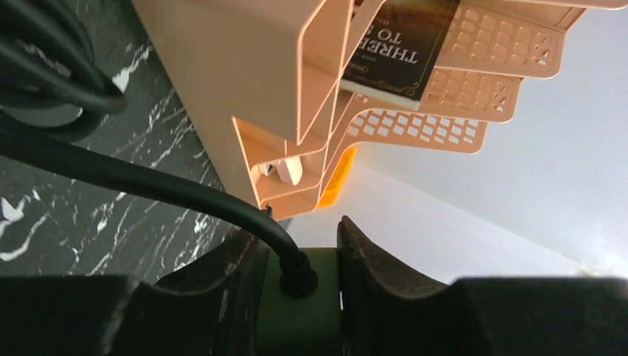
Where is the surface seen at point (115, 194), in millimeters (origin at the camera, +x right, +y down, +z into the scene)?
(-117, 8, 193)

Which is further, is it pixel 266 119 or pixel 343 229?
pixel 266 119

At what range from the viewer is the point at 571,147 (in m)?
0.627

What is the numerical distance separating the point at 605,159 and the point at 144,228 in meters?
0.804

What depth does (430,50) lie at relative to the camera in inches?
11.52

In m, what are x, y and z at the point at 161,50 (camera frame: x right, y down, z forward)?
(-0.079, -0.070, 0.172)

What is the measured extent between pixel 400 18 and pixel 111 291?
34.6 centimetres

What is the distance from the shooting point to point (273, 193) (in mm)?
352

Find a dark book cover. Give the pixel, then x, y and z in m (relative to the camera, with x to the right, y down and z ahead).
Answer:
[395, 41], at (0.083, -0.132, 0.300)

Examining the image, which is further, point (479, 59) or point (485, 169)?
point (485, 169)

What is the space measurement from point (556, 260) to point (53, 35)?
112.6cm

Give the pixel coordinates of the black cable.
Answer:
(148, 186)

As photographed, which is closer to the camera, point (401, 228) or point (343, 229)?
point (343, 229)

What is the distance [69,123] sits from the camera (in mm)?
140

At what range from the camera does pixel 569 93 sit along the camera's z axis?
21.66 inches

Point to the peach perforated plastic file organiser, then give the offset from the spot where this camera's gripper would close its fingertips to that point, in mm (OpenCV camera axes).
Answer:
[438,126], offset (204, -102, 346)

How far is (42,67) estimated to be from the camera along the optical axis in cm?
10.2

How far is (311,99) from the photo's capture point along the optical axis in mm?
207

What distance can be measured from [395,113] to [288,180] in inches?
9.95

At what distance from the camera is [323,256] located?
0.114m
